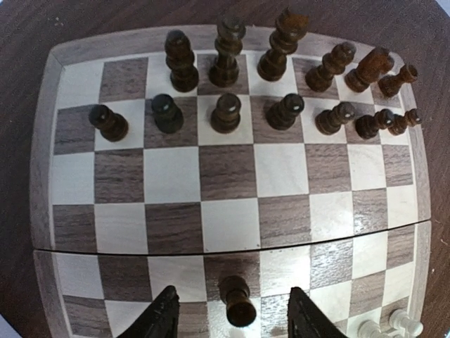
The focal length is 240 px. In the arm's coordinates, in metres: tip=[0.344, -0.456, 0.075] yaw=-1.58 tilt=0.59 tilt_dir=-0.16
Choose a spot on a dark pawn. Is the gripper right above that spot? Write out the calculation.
Dark pawn: pixel (111, 124)
Going straight down, the gripper lands at: (232, 294)
Offset right in the image ≈ -0.061 m
Offset up in the image ≈ 0.079 m
Image right, in the arm's axes = (cos(yaw), sin(yaw)) = (cos(-1.58), sin(-1.58)) = (-0.009, -1.000)
Image up, in the arm's axes = (-sin(yaw), cos(yaw)) = (1.000, -0.009)
Move = offset right × image right + offset up × image up = -0.061 × (-0.009, -1.000) + 0.079 × (1.000, -0.009) = (0.080, 0.060) m
Goal = tip + move = (0.344, -0.456) + (0.080, 0.060) = (0.424, -0.396) m
Distance to move = √(0.080² + 0.060²) = 0.100 m
Lined up (within 0.02 m)? 0.100 ≥ 0.02, so no
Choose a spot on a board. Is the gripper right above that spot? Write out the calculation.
Board: pixel (256, 191)
Going straight down, the gripper lands at: (232, 294)
Offset right in the image ≈ 0.016 m
Offset up in the image ≈ 0.049 m
Image right, in the arm's axes = (cos(yaw), sin(yaw)) = (cos(-1.58), sin(-1.58)) = (-0.009, -1.000)
Image up, in the arm's axes = (-sin(yaw), cos(yaw)) = (1.000, -0.009)
Move = offset right × image right + offset up × image up = 0.016 × (-0.009, -1.000) + 0.049 × (1.000, -0.009) = (0.049, -0.016) m
Goal = tip + move = (0.344, -0.456) + (0.049, -0.016) = (0.393, -0.472) m
Distance to move = √(0.049² + (-0.016)²) = 0.052 m
Lined up (within 0.02 m)? 0.052 ≥ 0.02, so no
